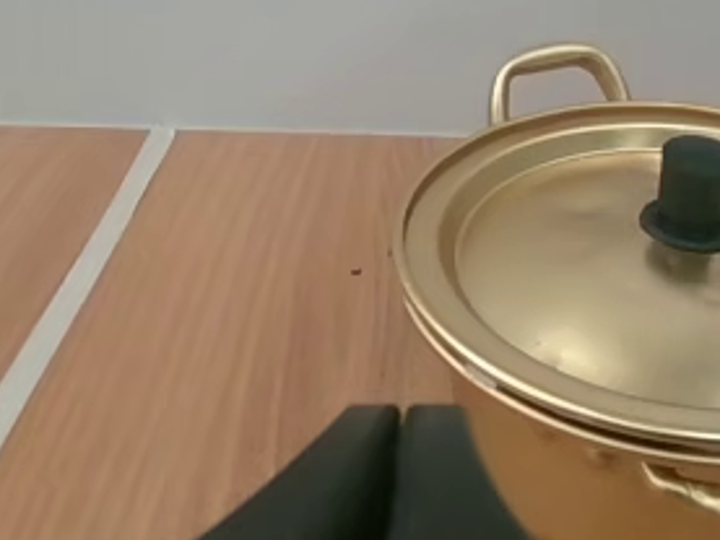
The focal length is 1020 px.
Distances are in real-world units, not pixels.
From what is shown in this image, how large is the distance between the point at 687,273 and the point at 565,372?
4.8 centimetres

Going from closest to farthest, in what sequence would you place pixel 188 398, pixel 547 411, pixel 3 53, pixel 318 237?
pixel 547 411, pixel 188 398, pixel 318 237, pixel 3 53

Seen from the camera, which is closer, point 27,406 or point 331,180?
point 27,406

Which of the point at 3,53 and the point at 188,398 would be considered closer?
the point at 188,398

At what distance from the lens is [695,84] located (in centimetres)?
45.7

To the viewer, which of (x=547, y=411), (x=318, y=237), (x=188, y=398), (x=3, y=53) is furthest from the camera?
(x=3, y=53)

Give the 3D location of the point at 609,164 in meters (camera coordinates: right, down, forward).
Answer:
(0.081, -0.034, 0.322)

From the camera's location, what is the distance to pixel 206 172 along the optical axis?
0.47m

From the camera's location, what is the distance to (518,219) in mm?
295

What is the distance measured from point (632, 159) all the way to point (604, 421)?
0.432 ft

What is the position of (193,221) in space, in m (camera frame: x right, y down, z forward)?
(-0.067, -0.021, 0.434)

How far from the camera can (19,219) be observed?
0.44 meters

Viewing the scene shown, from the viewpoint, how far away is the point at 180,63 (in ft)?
1.59

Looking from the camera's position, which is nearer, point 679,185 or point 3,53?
point 679,185

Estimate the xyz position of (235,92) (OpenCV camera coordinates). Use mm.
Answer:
(-58, -85, 488)

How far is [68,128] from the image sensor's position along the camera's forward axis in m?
0.51

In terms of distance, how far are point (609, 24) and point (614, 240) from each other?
0.20 metres

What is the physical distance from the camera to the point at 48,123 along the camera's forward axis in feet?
1.67

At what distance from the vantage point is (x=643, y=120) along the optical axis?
33.8 centimetres

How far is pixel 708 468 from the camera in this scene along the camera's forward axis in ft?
0.70

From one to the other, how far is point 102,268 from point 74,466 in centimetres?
10.6

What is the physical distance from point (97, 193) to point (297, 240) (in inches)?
3.83

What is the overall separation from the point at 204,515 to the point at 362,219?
0.16 metres
